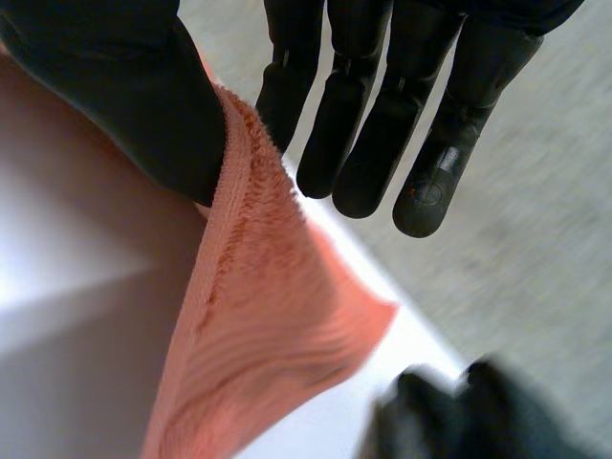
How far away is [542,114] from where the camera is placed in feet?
1.560

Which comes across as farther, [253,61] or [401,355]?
[253,61]

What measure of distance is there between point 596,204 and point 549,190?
0.177ft

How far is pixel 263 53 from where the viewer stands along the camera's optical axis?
0.605m

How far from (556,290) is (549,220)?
0.305 feet

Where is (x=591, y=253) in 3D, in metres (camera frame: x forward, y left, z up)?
(0.473, -0.366, -0.035)

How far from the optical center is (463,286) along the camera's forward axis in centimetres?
53.3

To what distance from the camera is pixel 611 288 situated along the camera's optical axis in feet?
1.538

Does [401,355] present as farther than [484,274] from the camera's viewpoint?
No

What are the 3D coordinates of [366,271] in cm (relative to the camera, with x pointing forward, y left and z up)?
(52.6, -8.9, -6.2)

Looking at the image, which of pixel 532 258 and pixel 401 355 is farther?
pixel 532 258

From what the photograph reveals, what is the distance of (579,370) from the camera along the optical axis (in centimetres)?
49.1

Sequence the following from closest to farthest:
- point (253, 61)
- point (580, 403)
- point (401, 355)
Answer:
point (401, 355) → point (580, 403) → point (253, 61)

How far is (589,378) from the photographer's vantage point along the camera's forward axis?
0.487 metres

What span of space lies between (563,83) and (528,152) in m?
0.090

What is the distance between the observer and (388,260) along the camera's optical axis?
1.861ft

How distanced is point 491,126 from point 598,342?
1.021 feet

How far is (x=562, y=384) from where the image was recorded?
49.9 centimetres

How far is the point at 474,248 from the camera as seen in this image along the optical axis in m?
0.522

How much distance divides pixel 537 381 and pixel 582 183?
0.888 ft

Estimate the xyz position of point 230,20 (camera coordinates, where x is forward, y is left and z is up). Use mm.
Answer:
(619, 119, 341)

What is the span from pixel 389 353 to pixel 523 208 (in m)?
0.277

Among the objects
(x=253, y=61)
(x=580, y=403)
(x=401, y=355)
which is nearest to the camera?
(x=401, y=355)
